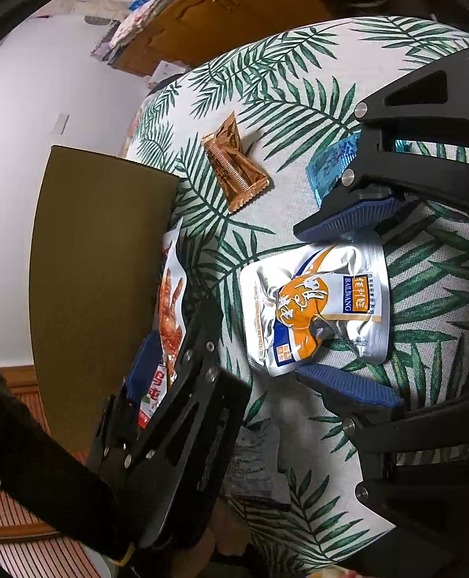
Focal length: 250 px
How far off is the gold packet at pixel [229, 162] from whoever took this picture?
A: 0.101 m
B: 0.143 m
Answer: B
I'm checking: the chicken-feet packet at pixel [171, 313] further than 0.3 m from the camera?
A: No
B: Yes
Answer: A
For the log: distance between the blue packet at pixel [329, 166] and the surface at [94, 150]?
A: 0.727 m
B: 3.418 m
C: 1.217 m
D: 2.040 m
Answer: D
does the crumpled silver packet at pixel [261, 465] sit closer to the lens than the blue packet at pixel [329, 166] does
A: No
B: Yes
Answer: A
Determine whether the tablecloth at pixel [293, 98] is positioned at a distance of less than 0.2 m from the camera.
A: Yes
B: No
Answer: A
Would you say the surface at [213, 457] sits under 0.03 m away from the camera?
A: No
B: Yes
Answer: A
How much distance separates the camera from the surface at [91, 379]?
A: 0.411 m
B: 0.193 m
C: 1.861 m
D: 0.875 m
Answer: B
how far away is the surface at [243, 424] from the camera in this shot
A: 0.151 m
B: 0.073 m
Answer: A
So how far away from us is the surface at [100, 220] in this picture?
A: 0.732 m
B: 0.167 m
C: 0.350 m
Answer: B
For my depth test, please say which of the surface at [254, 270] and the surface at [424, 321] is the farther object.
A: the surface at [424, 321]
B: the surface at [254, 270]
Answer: B
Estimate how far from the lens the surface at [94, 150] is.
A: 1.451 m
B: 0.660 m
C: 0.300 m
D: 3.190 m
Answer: A
